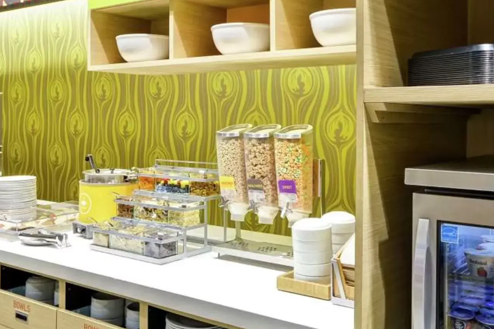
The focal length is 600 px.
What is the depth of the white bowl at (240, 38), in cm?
200.8
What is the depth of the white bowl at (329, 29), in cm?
177.6
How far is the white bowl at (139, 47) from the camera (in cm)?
230.3
